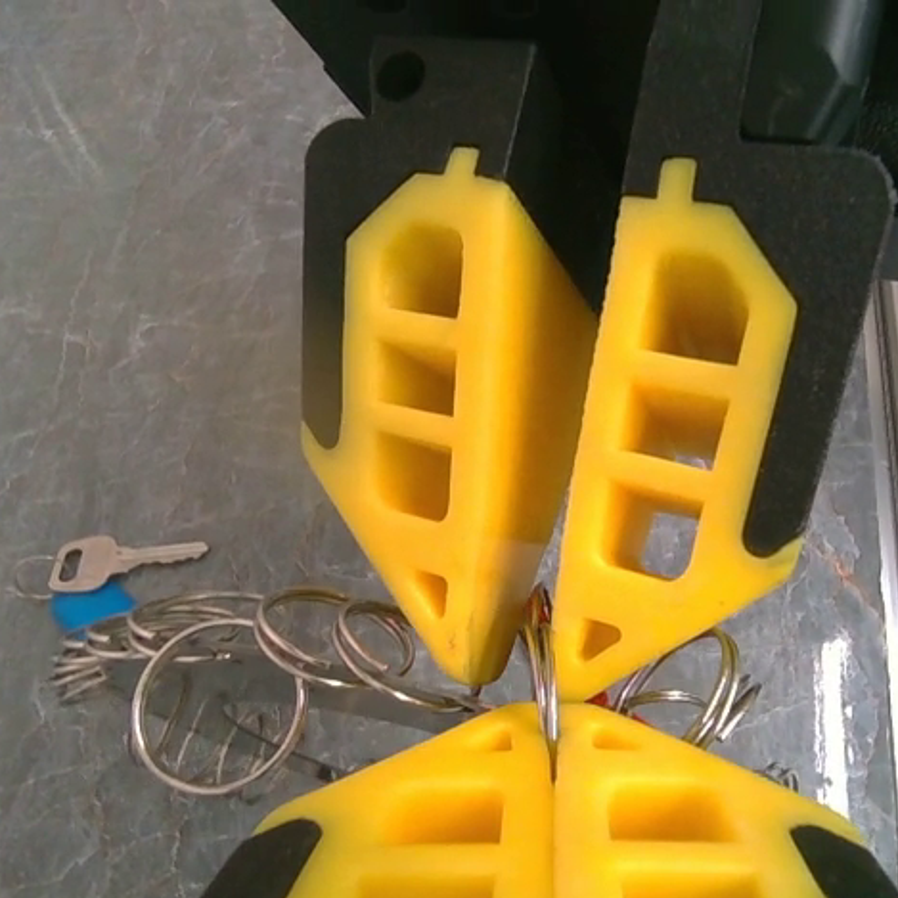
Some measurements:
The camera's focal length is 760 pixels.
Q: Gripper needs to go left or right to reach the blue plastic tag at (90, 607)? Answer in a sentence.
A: Compared with the jaws, the blue plastic tag at (90, 607) is off to the left.
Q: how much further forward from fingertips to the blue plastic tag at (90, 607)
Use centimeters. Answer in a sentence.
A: The along-axis distance from the fingertips to the blue plastic tag at (90, 607) works out to 14.4cm.
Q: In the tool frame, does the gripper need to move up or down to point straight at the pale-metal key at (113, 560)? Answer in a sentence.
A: In gripper coordinates, pointing straight at the pale-metal key at (113, 560) requires the gripper to move down.
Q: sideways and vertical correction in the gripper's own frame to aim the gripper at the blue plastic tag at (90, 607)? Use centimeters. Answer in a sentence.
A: The sideways and vertical offset from the gripper's axis to the blue plastic tag at (90, 607) is 16.4cm left and 9.0cm down.
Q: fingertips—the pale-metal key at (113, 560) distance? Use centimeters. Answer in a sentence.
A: The distance from the fingertips to the pale-metal key at (113, 560) is 24.4cm.
